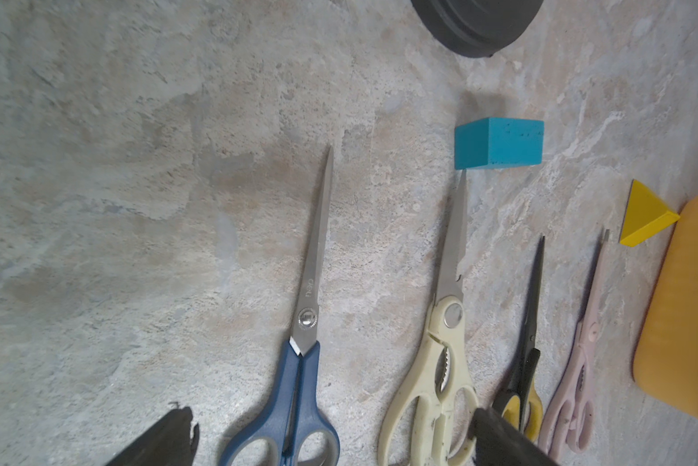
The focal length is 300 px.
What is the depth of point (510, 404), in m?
0.23
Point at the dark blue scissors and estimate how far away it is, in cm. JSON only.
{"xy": [284, 426], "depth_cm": 15.3}
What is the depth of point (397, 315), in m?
0.19
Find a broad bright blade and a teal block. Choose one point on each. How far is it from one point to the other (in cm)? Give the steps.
Broad bright blade: pixel (305, 316), depth ≈ 15.5 cm
Teal block: pixel (496, 143), depth ≈ 16.9 cm
Gap in the image plane ≈ 13.8 cm
Depth gap = 16.9 - 15.5 = 1.4 cm
Straight-line distance = √(gap in the image plane² + depth gap²) = √(13.8² + 1.4²) = 13.9 cm
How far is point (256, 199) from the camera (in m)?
0.14
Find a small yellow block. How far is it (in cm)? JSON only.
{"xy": [650, 216], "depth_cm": 27.6}
